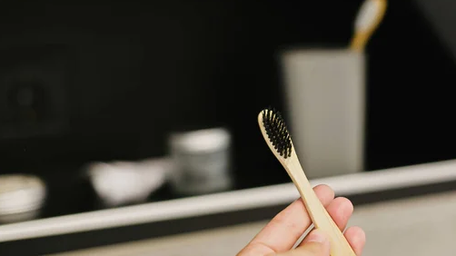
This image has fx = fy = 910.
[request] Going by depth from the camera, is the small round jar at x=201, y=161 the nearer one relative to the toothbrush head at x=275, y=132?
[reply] No
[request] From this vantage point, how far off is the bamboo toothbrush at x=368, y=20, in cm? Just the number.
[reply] 75.5
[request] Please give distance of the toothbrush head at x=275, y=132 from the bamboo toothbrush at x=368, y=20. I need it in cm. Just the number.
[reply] 21.6
